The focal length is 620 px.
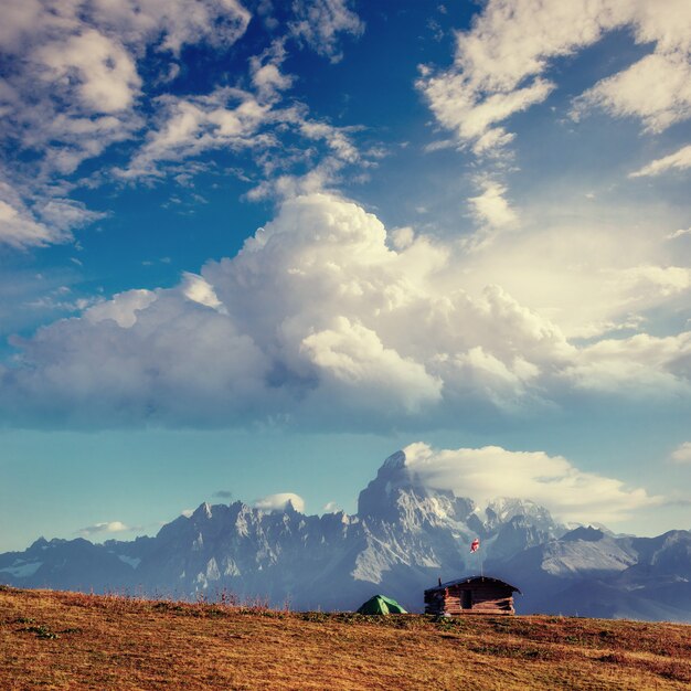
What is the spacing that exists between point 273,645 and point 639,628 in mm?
40380

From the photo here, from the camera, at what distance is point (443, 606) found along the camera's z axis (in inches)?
2911

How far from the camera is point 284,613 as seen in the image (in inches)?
2114

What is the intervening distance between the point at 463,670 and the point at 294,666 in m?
10.5

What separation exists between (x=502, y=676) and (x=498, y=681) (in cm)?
181

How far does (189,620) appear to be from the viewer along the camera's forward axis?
1780 inches

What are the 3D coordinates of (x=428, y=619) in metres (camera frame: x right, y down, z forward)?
(8.06, 26.52, 59.69)

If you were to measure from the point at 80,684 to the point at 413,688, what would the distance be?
53.3ft

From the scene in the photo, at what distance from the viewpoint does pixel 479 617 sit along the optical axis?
64500 mm

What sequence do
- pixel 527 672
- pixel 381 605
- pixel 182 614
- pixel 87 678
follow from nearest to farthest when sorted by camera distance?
pixel 87 678, pixel 527 672, pixel 182 614, pixel 381 605

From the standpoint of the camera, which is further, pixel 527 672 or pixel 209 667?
pixel 527 672

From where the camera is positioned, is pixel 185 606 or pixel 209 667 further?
pixel 185 606

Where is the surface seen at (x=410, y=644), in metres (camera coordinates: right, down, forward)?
(4.68, 21.65, 44.75)

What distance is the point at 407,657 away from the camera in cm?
3988

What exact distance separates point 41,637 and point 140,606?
1372 cm

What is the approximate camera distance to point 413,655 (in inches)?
1603

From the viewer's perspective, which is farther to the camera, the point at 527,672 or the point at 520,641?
the point at 520,641

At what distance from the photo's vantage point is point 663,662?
44.5 metres

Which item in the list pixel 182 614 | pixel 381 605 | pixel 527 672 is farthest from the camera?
pixel 381 605

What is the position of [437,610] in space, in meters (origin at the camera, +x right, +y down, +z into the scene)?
(11.34, 32.66, 75.94)

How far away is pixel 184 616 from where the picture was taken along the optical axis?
154 ft

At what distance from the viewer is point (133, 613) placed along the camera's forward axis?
46.2m

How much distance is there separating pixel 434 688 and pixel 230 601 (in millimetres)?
27252
